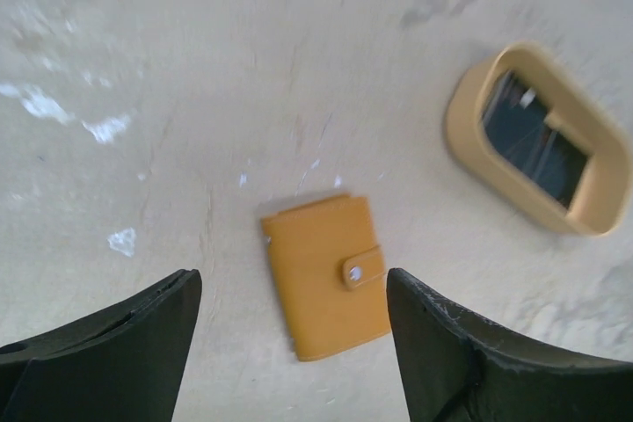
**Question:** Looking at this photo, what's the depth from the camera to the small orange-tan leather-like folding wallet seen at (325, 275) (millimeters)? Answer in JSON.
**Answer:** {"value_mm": 260}

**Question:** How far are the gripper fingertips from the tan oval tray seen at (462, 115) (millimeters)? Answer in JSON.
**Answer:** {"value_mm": 216}

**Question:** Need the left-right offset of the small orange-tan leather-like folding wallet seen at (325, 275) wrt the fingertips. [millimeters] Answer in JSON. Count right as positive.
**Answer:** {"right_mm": 17}

